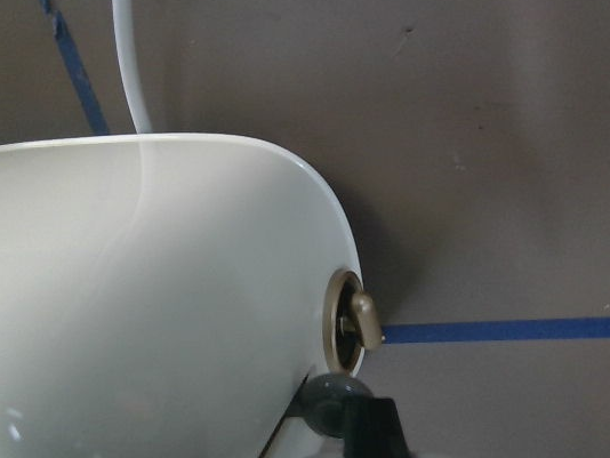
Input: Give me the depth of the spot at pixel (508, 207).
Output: 20.3 cm
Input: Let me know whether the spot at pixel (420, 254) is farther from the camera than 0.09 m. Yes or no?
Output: yes
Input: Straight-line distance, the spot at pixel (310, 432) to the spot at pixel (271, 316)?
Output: 3.9 cm
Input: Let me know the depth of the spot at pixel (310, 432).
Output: 16.2 cm
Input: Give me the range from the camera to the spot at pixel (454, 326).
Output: 23.3 cm
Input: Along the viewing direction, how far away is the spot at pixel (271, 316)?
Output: 15.4 cm
